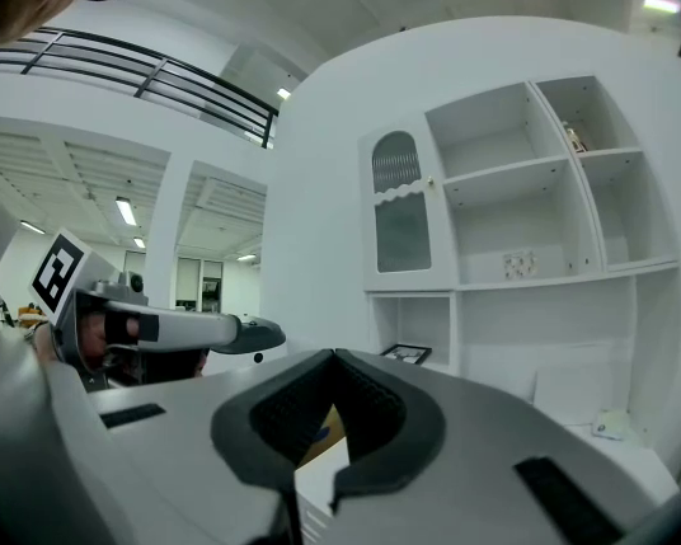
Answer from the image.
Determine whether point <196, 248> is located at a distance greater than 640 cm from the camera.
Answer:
no
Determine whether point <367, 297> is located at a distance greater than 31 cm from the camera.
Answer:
yes
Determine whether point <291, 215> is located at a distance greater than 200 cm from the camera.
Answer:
no
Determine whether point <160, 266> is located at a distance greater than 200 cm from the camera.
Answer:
no
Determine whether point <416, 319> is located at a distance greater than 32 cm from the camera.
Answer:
yes
